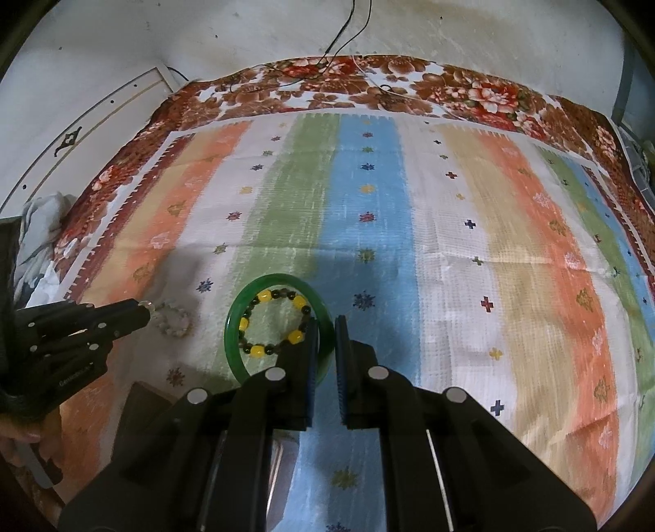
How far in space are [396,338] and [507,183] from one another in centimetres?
35.8

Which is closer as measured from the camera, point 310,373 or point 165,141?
point 310,373

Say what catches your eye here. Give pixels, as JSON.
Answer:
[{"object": "green jade bangle", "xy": [245, 302]}]

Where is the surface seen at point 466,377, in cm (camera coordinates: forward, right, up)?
(19.6, 13.2, -10.8)

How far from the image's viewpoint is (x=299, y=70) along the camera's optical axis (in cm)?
71.3

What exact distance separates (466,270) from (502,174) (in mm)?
259

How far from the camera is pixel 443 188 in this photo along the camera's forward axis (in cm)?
34.6

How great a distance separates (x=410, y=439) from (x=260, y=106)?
0.79 m

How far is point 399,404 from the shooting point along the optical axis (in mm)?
61

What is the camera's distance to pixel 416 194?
13.44 inches

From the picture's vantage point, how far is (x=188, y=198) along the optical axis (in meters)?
0.39

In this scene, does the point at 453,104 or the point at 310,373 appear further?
the point at 453,104

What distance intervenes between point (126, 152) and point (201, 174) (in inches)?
19.76

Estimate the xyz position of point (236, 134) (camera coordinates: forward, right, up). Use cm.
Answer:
(51.6, -21.9, 31.3)

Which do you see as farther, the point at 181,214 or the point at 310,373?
the point at 181,214

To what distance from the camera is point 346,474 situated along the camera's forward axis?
0.16 meters

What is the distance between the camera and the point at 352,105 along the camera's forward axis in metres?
0.55

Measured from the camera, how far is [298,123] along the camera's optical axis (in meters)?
0.51
